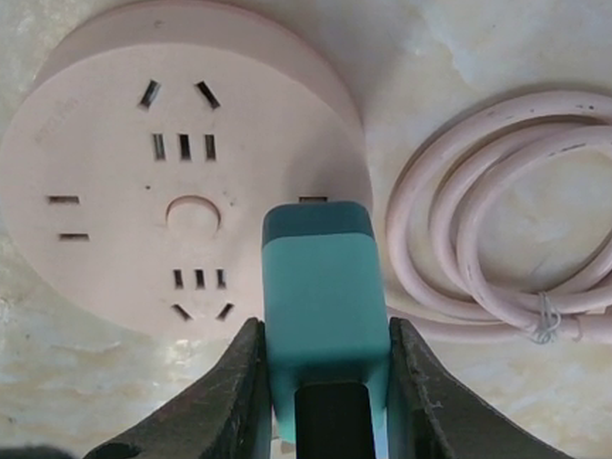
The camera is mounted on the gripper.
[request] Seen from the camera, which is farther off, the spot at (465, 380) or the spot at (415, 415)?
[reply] the spot at (465, 380)
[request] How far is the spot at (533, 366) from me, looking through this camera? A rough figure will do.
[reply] 267 mm
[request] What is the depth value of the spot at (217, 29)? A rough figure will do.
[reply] 148 mm
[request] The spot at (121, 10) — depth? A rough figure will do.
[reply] 159 mm
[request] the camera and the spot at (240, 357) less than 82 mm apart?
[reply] no
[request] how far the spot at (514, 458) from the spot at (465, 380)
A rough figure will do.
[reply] 208 mm
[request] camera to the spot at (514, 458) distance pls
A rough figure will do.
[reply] 72 mm
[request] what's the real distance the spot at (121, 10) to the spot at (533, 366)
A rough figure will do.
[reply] 218 mm
